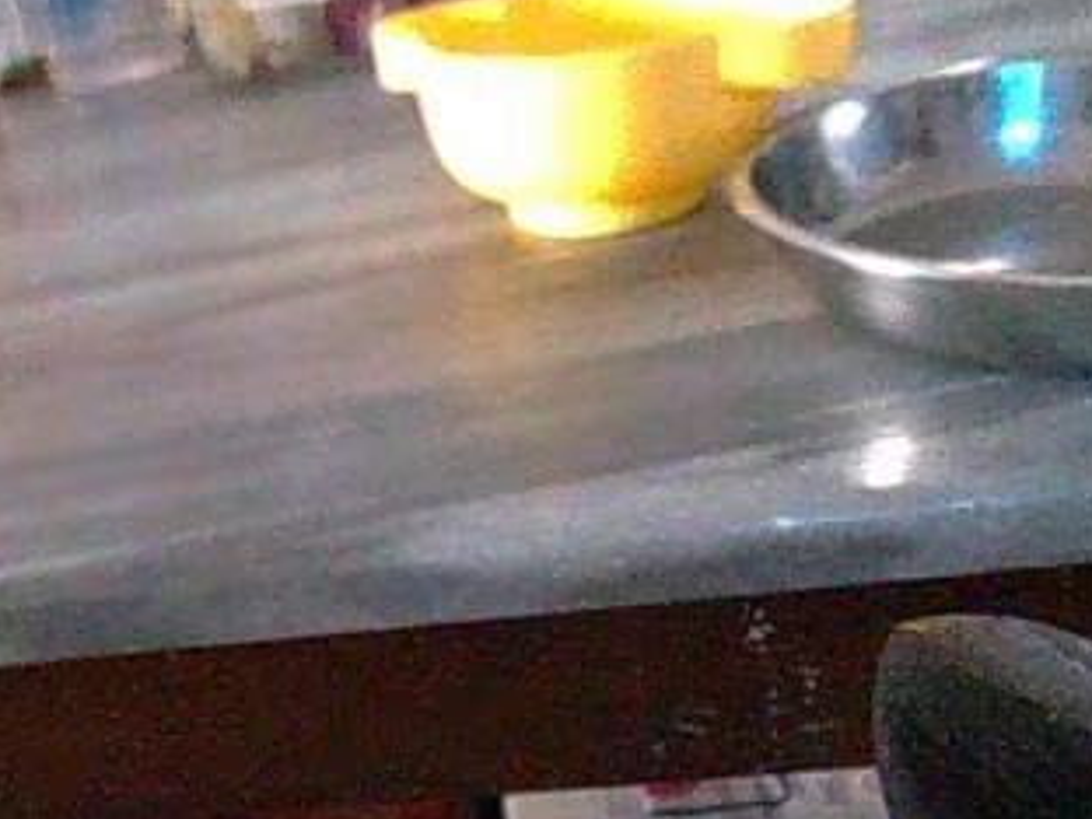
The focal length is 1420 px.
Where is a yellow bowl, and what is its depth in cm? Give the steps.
Location: (603, 92)
Opposite edges: (428, 134), (852, 61)
Apparent size = √((852 − 428)² + (134 − 61)²) = 430 px
True size ≈ 11.4 cm
Depth = focal length × true size / apparent size = 1420 × 11.4 / 430 = 37.6 cm
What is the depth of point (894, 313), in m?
0.299
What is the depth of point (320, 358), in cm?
36.1
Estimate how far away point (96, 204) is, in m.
0.509
